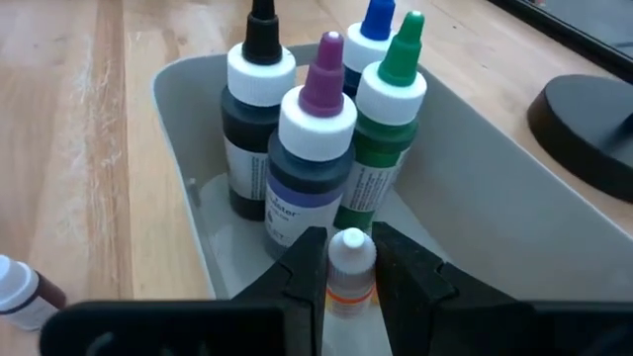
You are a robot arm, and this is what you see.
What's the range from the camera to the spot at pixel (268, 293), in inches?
2.4 in.

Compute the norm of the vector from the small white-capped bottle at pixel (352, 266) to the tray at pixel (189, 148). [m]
0.123 m.

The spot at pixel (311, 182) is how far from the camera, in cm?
12.3 cm.

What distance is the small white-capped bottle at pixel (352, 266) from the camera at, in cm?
9.2 cm.

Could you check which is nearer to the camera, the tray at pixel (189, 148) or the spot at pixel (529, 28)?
The tray at pixel (189, 148).

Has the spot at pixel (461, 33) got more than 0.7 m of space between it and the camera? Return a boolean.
False

